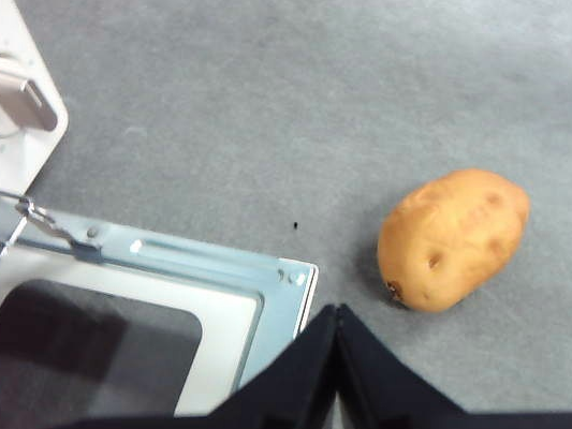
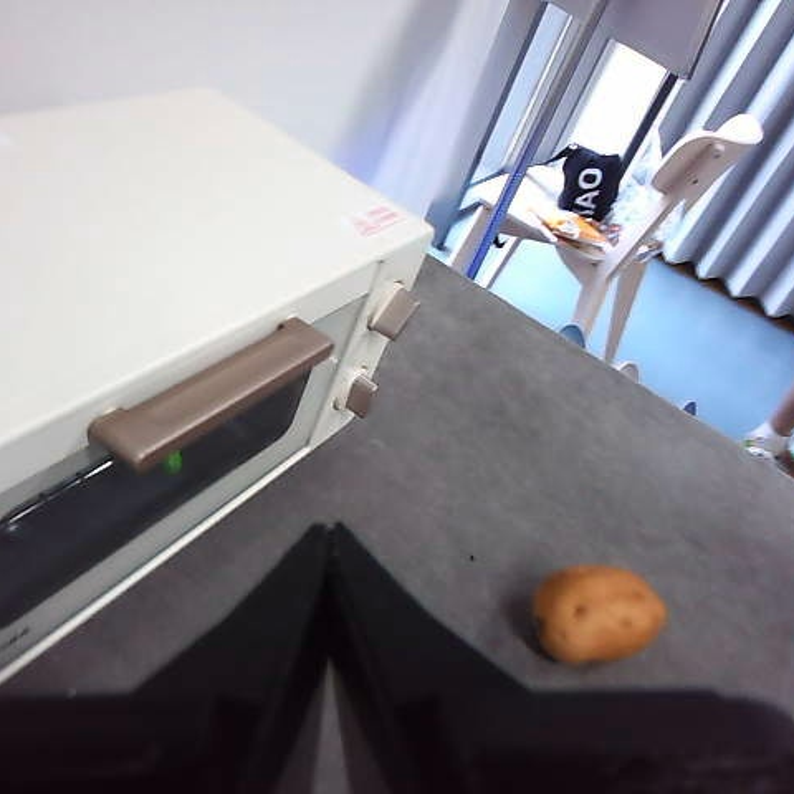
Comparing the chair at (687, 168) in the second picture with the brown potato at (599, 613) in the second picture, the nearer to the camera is the brown potato.
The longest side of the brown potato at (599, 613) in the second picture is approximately eighty-seven millimetres.
